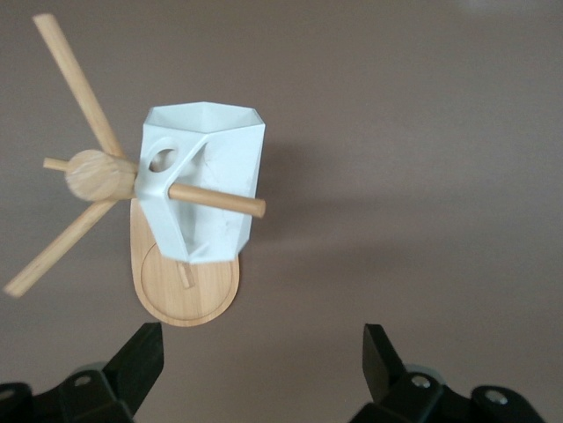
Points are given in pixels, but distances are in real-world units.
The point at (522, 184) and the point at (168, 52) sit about 0.54 meters from each other.
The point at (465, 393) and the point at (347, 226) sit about 0.33 meters from each other.
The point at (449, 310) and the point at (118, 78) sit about 0.56 meters from each other.
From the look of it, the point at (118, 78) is 0.42 meters from the camera.
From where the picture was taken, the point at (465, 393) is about 0.53 meters away.
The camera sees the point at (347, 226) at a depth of 0.48 meters.
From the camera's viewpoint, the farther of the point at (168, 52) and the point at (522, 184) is the point at (522, 184).
